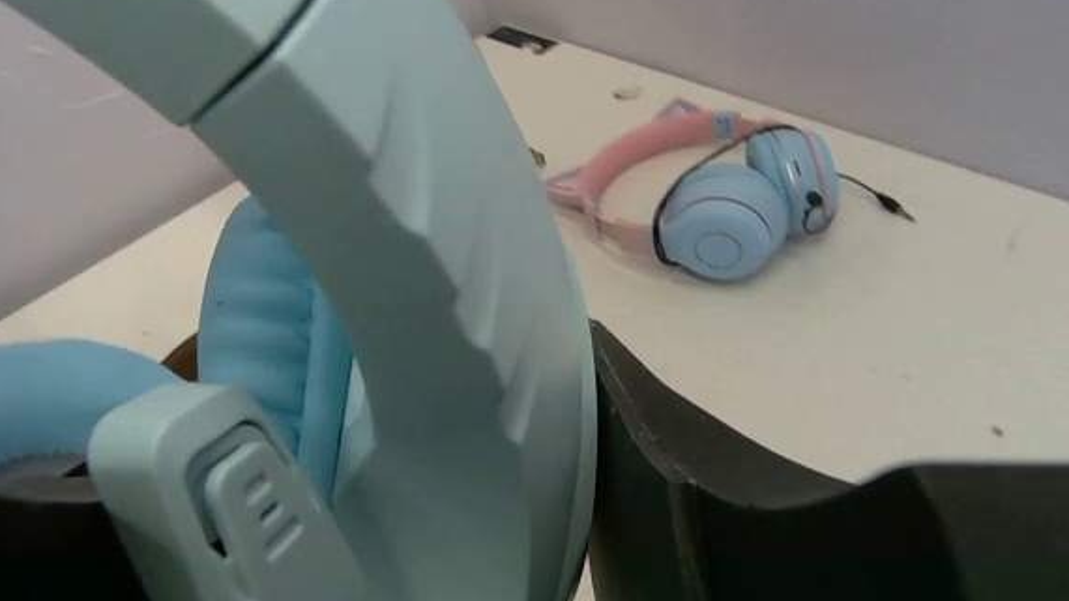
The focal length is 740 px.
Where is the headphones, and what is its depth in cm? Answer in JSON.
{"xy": [723, 216], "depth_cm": 49.9}
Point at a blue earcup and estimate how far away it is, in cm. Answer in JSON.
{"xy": [783, 154], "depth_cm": 52.3}
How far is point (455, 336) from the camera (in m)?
0.063
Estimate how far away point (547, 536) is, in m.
0.086
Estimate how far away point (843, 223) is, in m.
0.566
